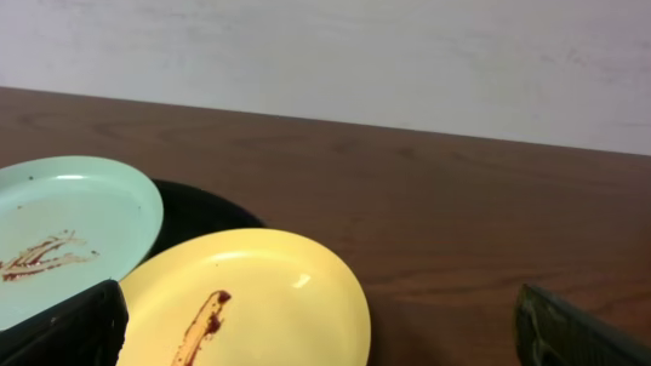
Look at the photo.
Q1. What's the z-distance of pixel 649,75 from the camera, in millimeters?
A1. 548 millimeters

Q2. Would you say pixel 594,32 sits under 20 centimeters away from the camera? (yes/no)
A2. no

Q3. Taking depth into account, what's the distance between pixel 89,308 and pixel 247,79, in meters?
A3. 0.528 meters

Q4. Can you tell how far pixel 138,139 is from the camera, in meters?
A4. 0.499 meters

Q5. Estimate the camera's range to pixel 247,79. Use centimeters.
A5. 57.2 centimeters

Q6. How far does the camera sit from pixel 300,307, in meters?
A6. 0.276 meters

